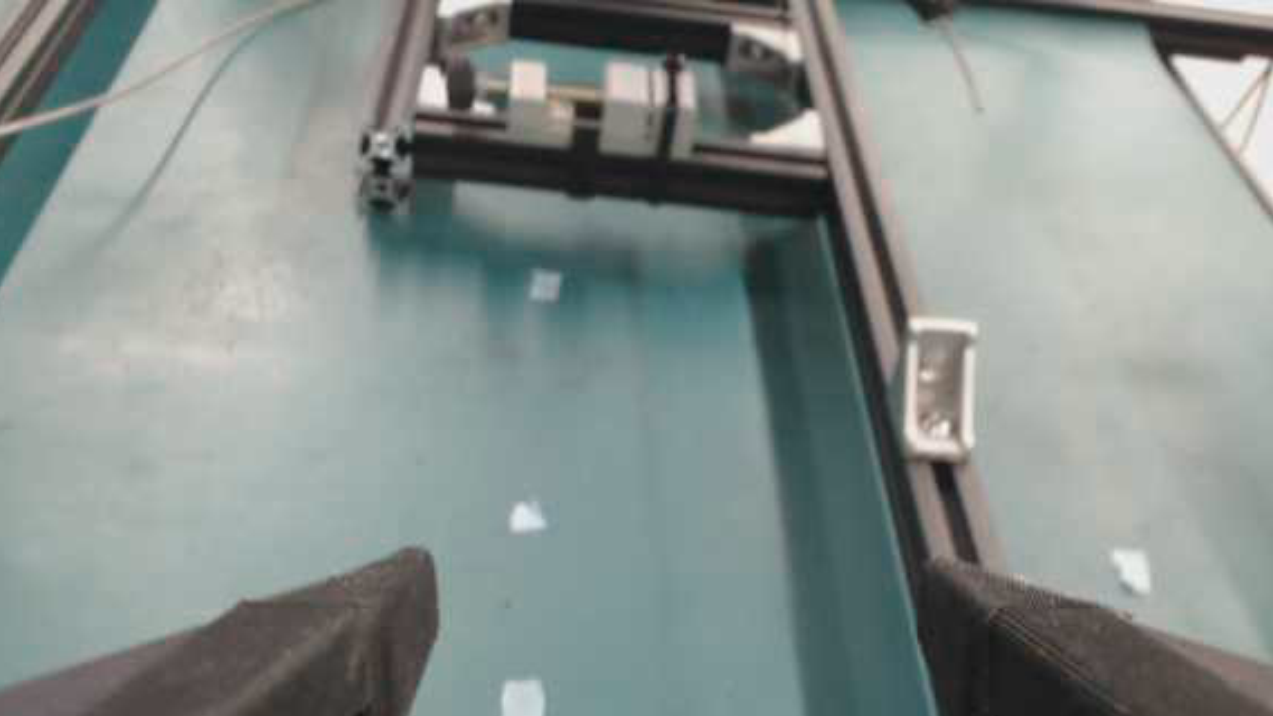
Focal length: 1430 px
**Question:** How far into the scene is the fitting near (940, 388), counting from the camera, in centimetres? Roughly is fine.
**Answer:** 40 cm

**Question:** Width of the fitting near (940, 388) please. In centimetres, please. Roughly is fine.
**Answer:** 2 cm

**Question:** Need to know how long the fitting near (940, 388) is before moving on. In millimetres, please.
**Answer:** 39 mm

